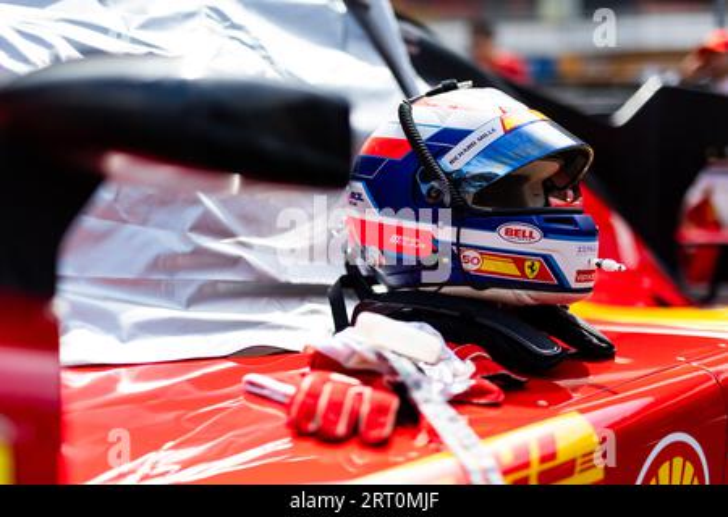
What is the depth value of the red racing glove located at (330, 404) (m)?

about 1.561 metres

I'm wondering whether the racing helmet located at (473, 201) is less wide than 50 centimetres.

yes

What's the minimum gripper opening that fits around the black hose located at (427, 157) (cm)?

about 1.7 centimetres

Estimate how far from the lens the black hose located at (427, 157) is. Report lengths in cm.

about 182.1 centimetres

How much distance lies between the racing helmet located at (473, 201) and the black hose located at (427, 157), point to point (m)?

about 0.080 metres

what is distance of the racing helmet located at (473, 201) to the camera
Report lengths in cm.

about 182.1 centimetres

